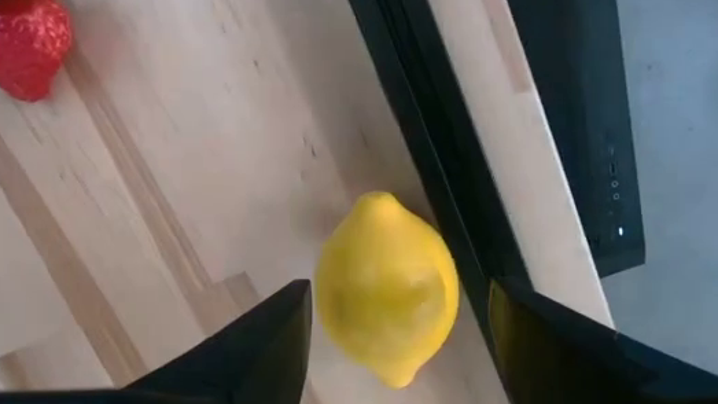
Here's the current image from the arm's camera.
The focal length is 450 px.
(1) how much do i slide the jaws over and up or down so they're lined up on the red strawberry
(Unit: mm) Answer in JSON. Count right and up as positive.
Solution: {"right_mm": -112, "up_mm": 62}
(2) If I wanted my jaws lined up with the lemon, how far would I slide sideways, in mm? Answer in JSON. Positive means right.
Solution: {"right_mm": -3}
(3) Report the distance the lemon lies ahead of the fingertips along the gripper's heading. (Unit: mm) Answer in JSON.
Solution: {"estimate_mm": 11}
